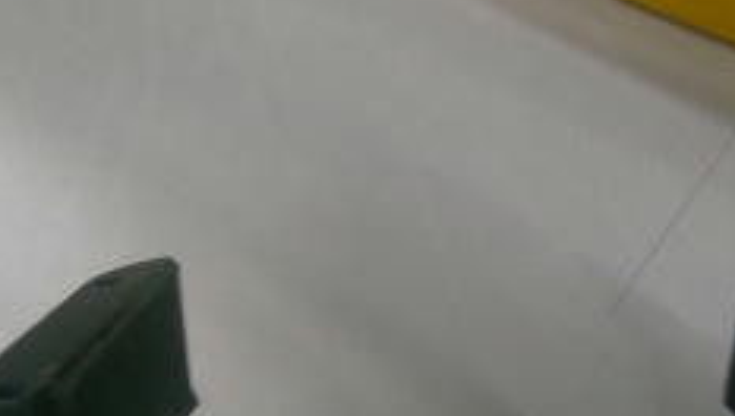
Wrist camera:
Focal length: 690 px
Question: Say which is more distant from the camera: the spot at 64,86 or the spot at 569,291.
Answer: The spot at 64,86

Question: Is it more than 8 in from the camera to the spot at 222,278?
Answer: No

Question: Checking: how far is the spot at 222,278 from the spot at 711,143? Roughly is fine.
Answer: About 5 in

Question: camera to the spot at 632,364 distance pls
Roughly is fine.
Answer: About 5 in

Question: Could you estimate how far the spot at 310,326 is from the camera? Roughly is fine.
Answer: About 5 in

Question: Estimate the camera's range to the spot at 364,269. Roughly is fine.
Answer: About 6 in

Question: Work out how far the spot at 711,143 is from the camera's viewpoint. Roughly is fine.
Answer: About 7 in

